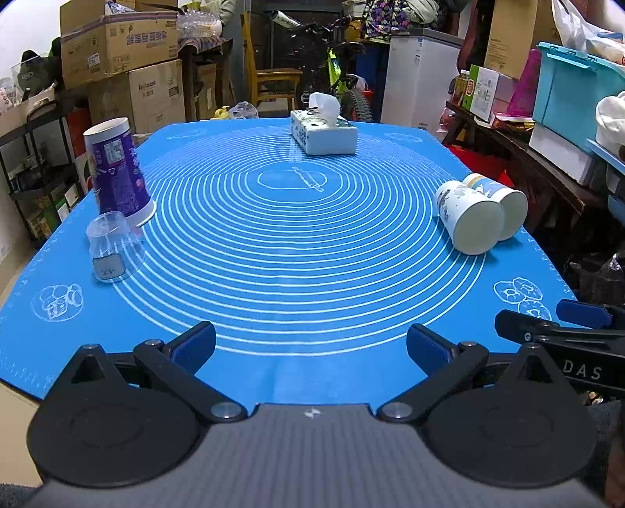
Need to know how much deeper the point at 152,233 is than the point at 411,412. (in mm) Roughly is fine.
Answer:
That's about 229 millimeters.
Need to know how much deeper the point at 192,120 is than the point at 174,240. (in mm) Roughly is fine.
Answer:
That's about 952 millimeters.
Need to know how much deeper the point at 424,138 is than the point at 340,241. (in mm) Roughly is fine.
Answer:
That's about 306 millimeters.
